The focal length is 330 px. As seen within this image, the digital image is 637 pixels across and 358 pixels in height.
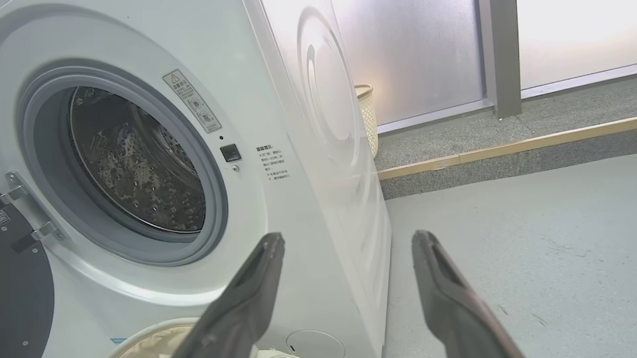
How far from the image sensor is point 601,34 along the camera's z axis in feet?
3.208

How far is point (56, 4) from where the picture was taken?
36.6 centimetres

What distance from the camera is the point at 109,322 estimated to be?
0.660 meters

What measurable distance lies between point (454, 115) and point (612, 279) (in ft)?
2.417

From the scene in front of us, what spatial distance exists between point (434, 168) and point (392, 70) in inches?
17.43

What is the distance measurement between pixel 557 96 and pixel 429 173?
21.36 inches

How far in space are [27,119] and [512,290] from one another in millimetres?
857

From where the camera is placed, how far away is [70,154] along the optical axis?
569 millimetres

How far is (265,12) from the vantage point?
0.360m

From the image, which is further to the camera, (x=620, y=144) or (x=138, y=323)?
(x=620, y=144)

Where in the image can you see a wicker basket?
[365, 117]

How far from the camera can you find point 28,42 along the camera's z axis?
40.8 centimetres

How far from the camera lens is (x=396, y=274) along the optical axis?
0.759m

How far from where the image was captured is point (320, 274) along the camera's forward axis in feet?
1.531

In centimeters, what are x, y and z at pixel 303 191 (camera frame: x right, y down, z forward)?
(-1.9, 1.5, 40.8)

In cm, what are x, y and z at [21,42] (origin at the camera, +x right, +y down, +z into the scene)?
(-35.5, -16.3, 40.9)

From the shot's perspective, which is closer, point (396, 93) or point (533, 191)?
point (533, 191)

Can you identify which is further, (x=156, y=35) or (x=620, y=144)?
(x=620, y=144)
